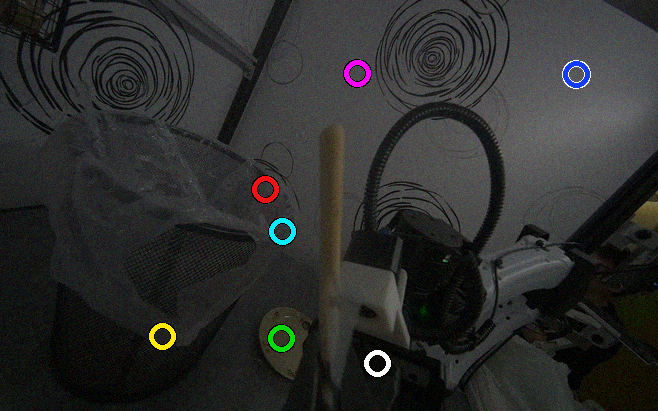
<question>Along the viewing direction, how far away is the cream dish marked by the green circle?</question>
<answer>about 46.8 cm</answer>
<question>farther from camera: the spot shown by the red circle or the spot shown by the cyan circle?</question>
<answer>the spot shown by the red circle</answer>
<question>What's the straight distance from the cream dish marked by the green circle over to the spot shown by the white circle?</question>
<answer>about 36.8 cm</answer>
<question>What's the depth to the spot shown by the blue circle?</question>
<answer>about 55.2 cm</answer>
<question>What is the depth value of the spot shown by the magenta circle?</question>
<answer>about 66.5 cm</answer>
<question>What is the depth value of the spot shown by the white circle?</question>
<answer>about 15.7 cm</answer>
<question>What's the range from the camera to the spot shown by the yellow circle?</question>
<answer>about 22.0 cm</answer>
